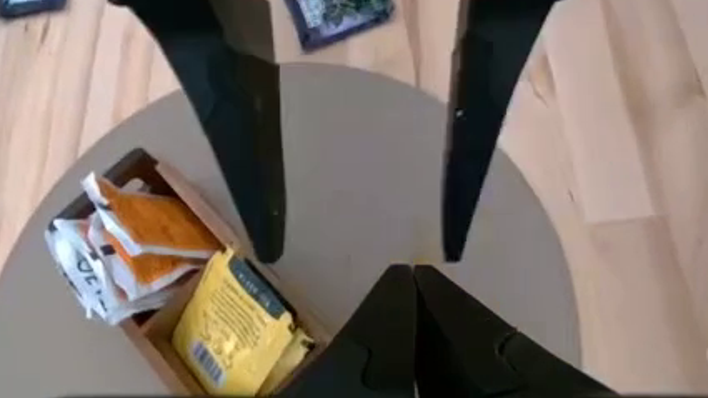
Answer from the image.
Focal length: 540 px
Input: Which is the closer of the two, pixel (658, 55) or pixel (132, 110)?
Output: pixel (658, 55)
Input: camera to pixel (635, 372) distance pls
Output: 11.4 inches
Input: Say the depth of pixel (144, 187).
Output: 12.9 inches
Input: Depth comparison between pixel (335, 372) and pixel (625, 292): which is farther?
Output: pixel (625, 292)
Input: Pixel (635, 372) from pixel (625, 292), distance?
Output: 1.7 inches
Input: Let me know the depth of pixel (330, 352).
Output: 2.7 inches
